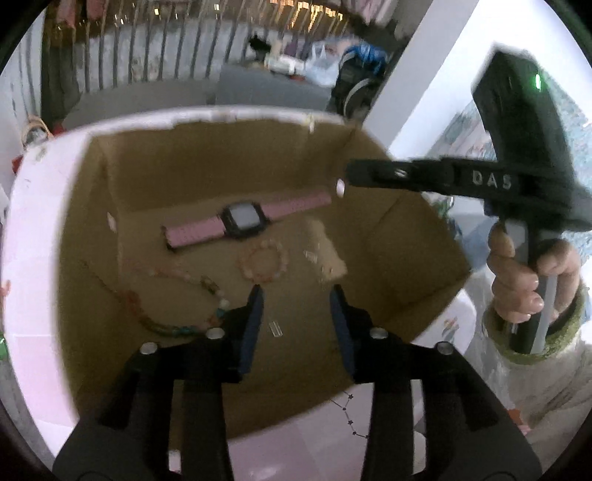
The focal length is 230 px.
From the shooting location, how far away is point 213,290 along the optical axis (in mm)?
207

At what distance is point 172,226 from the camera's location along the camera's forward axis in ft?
0.75

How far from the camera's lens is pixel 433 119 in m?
1.14

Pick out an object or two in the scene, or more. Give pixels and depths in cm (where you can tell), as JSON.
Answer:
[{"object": "pale pink bead bracelet", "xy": [263, 261]}, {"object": "long multicoloured bead string", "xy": [174, 307]}, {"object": "small metal spring", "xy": [276, 328], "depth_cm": 20.6}, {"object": "pink-strapped watch", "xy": [244, 222], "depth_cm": 24.7}, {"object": "open cardboard box", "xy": [222, 159], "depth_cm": 22.9}]

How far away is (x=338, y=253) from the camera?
0.28 meters

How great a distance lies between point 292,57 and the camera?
98.5 cm

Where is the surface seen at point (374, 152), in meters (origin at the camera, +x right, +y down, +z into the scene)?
(0.093, -0.101, 0.254)

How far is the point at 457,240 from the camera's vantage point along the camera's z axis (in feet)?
0.61

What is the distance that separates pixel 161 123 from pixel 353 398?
20.36 inches

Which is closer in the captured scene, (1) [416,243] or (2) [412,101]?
(1) [416,243]

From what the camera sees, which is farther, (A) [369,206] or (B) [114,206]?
(A) [369,206]

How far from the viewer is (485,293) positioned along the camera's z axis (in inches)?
48.77

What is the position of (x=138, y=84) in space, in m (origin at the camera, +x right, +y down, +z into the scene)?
(-1.398, -1.332, 1.292)

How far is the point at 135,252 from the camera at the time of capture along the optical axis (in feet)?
0.65

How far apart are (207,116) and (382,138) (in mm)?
1193

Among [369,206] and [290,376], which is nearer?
[290,376]

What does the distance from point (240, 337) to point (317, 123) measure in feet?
0.79

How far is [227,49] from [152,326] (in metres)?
2.26
